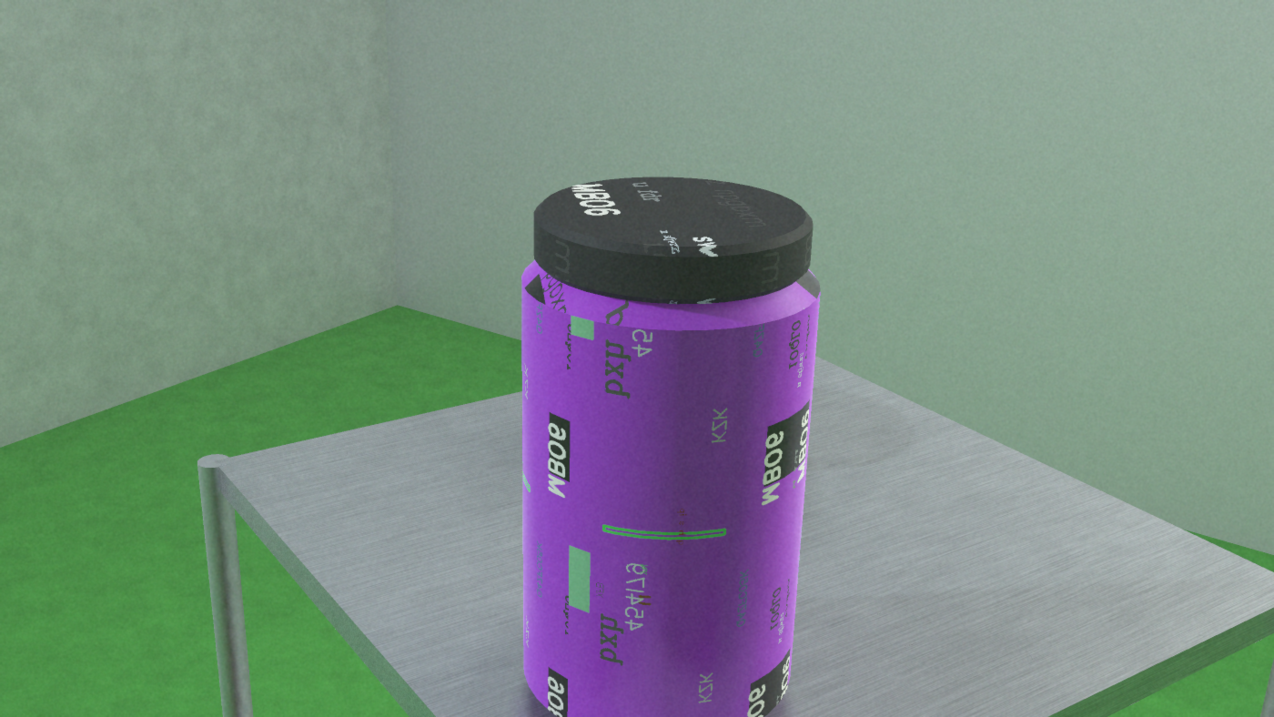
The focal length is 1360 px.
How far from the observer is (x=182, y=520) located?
301.8 centimetres

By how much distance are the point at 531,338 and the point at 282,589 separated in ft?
8.323

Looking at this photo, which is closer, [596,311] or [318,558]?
[596,311]

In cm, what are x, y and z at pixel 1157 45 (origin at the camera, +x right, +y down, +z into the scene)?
(108.1, -65.0, 283.6)

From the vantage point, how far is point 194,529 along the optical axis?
117.36 inches

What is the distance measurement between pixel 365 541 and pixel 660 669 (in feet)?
0.539

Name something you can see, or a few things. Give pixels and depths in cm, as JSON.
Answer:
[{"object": "jar", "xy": [664, 446], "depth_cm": 34.9}]

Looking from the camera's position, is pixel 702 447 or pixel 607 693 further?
pixel 607 693

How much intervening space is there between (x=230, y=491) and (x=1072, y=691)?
32.5cm

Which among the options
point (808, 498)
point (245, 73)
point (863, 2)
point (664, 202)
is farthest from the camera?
point (245, 73)

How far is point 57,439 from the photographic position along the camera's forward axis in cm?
339.0

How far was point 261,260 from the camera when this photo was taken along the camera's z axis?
3883 mm

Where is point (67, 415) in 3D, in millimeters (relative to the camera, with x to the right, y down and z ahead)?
(-1449, 145, 3473)

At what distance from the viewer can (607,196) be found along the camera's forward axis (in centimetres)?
37.9

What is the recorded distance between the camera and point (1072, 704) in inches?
16.37

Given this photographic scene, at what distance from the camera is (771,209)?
370 millimetres

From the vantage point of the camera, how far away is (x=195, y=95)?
11.708ft

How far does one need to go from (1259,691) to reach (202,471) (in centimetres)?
243.6
